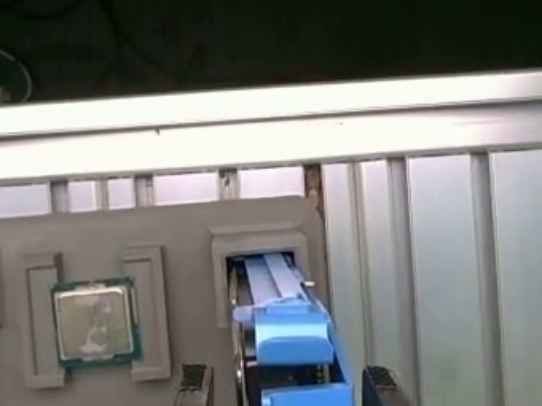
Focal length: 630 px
Which object lies further away from the lens, the spot at pixel [268, 346] or the spot at pixel [231, 81]? Of the two, the spot at pixel [268, 346] and the spot at pixel [231, 81], the farther is the spot at pixel [231, 81].
Say how far the spot at pixel [321, 10] is from the spot at pixel [268, 346]. (Unit: cm) The spot at pixel [268, 346] lies at a distance from the spot at pixel [321, 10] of about 103.6 centimetres.
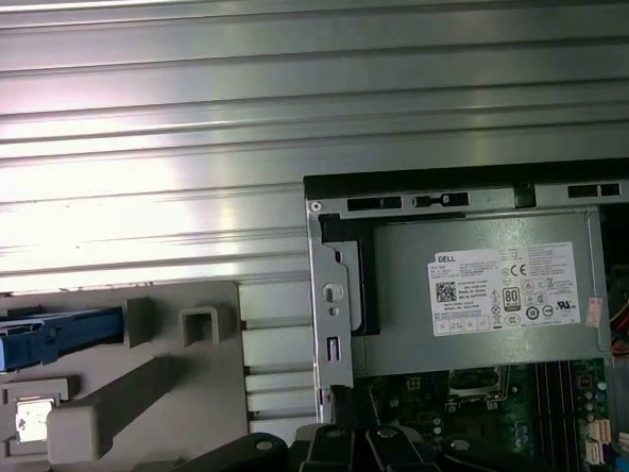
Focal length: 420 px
Say how far the spot at pixel [27, 318] is from the spot at pixel [86, 194]. (Unit: cm) The spot at pixel [86, 194] lies at a distance from the spot at pixel [27, 318] of about 11.6 centimetres.
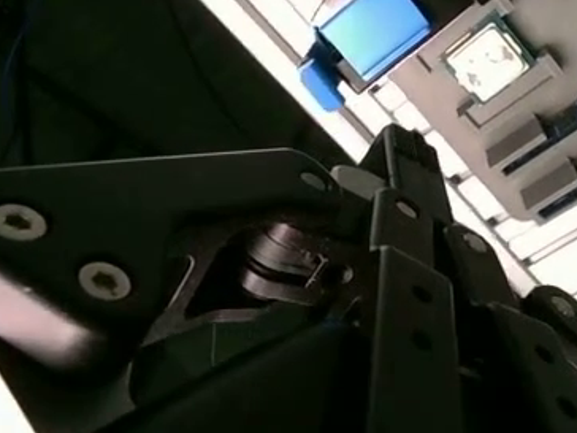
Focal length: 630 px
Say how far the spot at pixel [217, 324] is from the spot at pixel [164, 22]. (Unit: cm) The spot at pixel [164, 22] lies at a distance from the spot at pixel [217, 324] of about 119.4 centimetres.
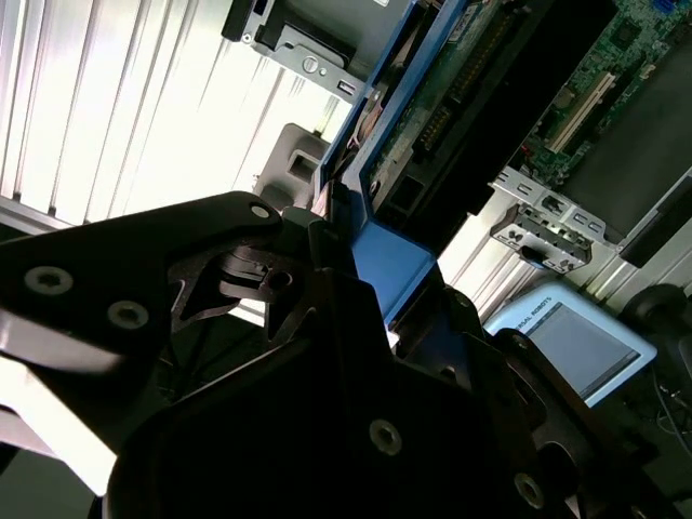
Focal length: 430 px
Say how far the spot at pixel [421, 354] is from the spot at pixel [67, 262]. (Unit: cm) The spot at pixel [67, 262] lies at a distance from the spot at pixel [421, 354] of about 8.9 centimetres.
